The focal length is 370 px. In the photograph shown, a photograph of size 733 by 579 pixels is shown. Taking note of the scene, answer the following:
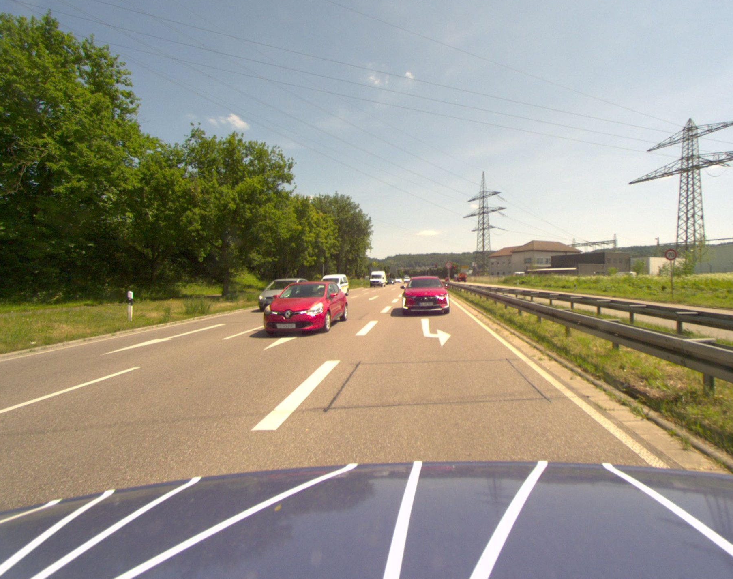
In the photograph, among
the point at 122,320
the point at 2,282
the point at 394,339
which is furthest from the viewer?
the point at 2,282

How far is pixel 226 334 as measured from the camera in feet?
40.2

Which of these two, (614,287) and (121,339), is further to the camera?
(614,287)

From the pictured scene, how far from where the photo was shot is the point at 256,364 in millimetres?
7821

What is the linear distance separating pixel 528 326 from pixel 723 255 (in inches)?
1408

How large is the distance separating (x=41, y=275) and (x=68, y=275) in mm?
5131

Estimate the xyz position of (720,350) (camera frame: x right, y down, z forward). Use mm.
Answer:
(6740, 1174, 6145)

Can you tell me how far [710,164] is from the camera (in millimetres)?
44268

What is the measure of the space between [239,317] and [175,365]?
31.3 feet

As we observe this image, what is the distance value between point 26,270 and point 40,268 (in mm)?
711

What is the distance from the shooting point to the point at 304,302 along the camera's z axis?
10.9m

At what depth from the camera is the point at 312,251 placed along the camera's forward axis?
1377 inches

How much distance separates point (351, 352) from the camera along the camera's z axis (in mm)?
8329

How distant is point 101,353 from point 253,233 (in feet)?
46.8

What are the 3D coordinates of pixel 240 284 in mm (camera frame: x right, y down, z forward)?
(-13523, -633, 43605)

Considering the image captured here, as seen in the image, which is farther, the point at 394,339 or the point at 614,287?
the point at 614,287

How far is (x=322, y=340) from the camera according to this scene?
32.8ft

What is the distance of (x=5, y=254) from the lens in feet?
66.3

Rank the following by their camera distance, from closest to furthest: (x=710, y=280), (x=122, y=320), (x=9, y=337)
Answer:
(x=9, y=337), (x=122, y=320), (x=710, y=280)

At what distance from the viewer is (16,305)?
19185 mm

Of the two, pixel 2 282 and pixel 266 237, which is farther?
pixel 266 237

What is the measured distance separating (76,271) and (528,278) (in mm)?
55449

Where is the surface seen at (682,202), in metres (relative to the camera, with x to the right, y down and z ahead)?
(45.45, -12.47, 46.60)
